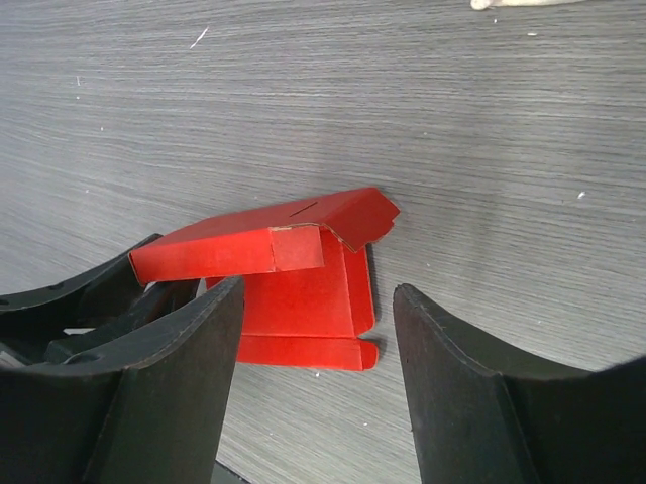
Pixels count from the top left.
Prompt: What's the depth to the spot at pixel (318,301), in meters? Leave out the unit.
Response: 0.268

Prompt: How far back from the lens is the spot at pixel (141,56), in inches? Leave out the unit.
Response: 14.5

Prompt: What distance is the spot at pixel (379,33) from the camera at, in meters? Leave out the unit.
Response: 0.252

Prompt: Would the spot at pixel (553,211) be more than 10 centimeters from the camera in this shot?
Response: yes

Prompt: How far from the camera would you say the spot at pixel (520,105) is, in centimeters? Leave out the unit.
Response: 21.6

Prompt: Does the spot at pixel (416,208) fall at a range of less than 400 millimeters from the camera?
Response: yes

